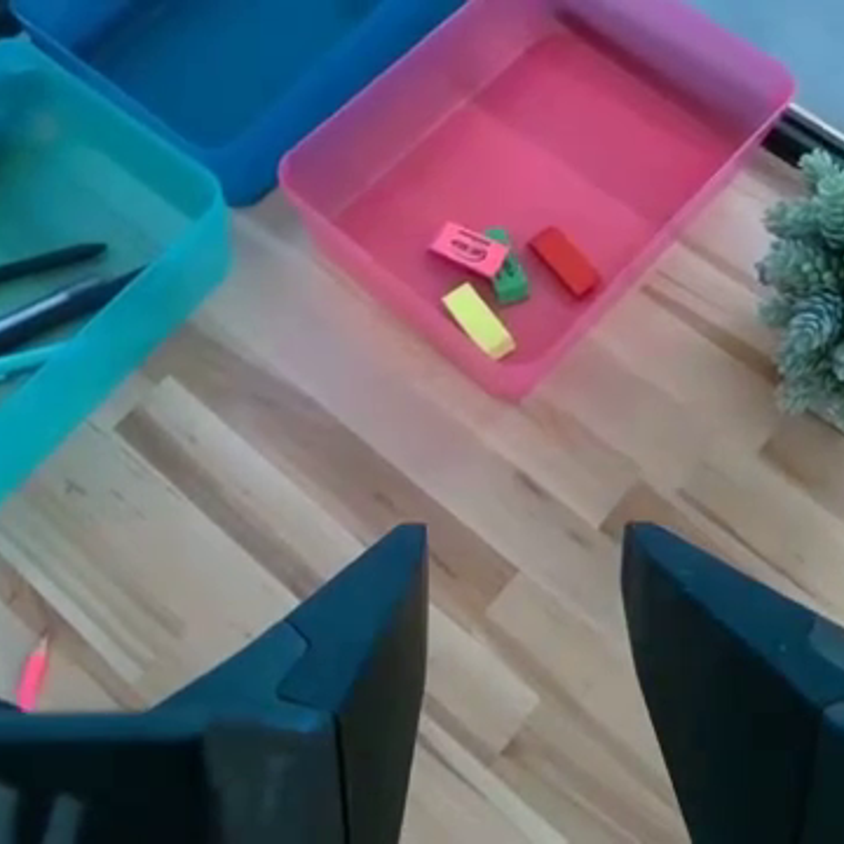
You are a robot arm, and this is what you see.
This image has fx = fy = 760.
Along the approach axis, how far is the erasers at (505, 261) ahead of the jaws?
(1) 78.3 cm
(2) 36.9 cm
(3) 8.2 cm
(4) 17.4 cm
(2) 36.9 cm
